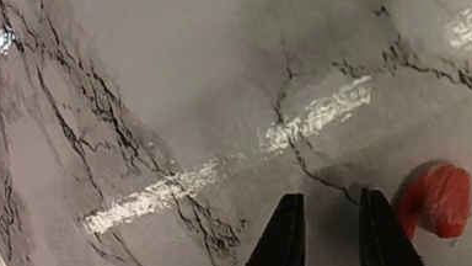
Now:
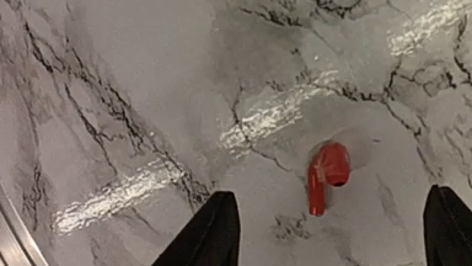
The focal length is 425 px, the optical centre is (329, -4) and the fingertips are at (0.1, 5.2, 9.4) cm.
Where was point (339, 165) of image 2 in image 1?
[454, 199]
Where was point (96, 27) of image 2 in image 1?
out of view
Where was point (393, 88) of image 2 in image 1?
out of view
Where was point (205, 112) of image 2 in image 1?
[233, 112]
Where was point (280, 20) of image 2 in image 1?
out of view
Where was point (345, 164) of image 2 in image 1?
[463, 197]
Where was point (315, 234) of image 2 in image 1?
out of view
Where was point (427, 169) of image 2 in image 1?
out of view
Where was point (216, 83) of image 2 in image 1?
[251, 65]
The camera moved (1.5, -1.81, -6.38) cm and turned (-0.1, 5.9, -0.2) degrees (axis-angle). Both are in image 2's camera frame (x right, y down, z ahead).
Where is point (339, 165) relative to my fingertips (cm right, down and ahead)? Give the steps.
In image 1: (454, 199)
Lens distortion: too large to triangulate
Depth ≈ 15.2 cm
Right of the camera ≈ 0.4 cm
Down from the camera ≈ 6.4 cm
From the fingertips = (right, down, depth) - fingertips = (0.4, 6.4, 15.2) - (0.1, 5.2, 9.4) = (0.3, 1.2, 5.8) cm
If I closed now, would that point be between the fingertips? no
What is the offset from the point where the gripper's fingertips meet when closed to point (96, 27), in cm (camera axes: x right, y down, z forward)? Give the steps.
In image 1: out of view, so can't triangulate
Depth ≈ 17.2 cm
Right of the camera ≈ -10.5 cm
Down from the camera ≈ 1.4 cm
From the fingertips = (right, down, depth) - fingertips = (-10.5, 1.4, 17.2) - (0.1, 5.2, 9.4) = (-10.6, -3.8, 7.8) cm
If I closed now, would that point be between the fingertips? no
